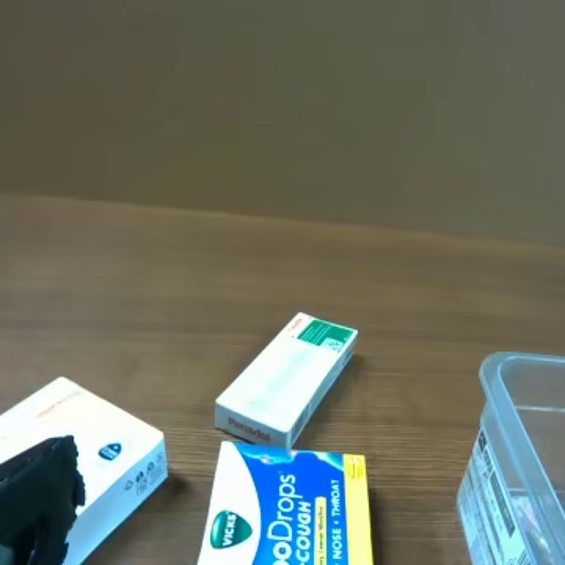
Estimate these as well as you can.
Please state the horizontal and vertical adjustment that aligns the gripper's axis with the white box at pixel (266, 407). left by 1.4 in / down by 5.1 in
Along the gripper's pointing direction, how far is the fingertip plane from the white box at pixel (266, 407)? 6.7 in
